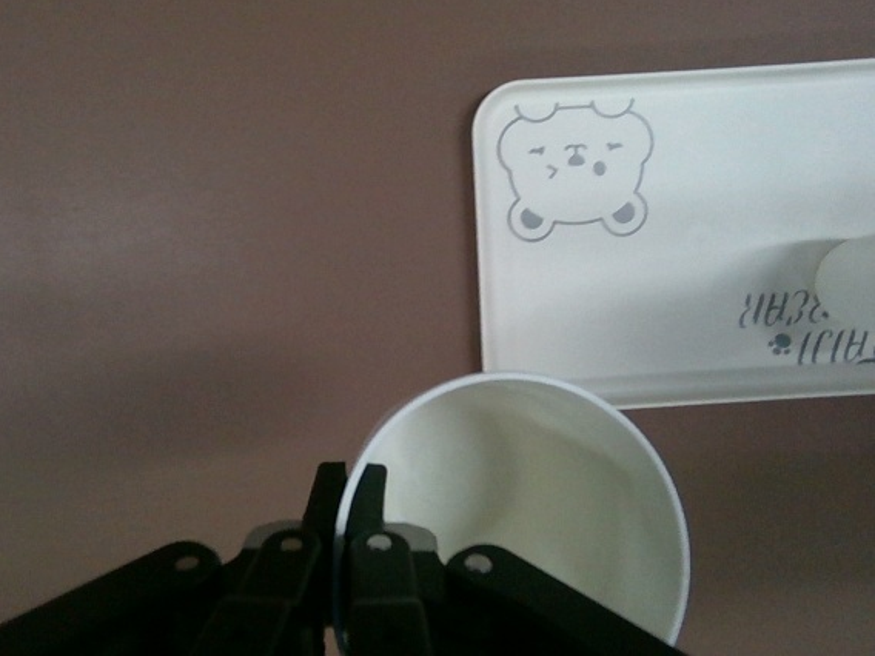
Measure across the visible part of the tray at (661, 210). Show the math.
Actual size ≈ 22.2 cm
Edges: (670, 72), (689, 401)
Size in pixels = √((689 - 670)² + (401 - 72)²) = 330 px
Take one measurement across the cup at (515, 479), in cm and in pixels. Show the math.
Actual size ≈ 8.2 cm
Edges: (373, 433), (688, 536)
Size in pixels = √((688 - 373)² + (536 - 433)²) = 331 px
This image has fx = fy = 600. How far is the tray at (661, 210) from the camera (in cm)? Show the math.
Depth = focal length × actual size / size in pixels = 600 × 22.2 / 330 = 40.4 cm
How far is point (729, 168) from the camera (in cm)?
39.5
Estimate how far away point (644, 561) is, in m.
0.156
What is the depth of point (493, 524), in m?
0.204
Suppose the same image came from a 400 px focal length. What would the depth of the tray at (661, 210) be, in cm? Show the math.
Depth = focal length × actual size / size in pixels = 400 × 22.2 / 330 = 26.9 cm
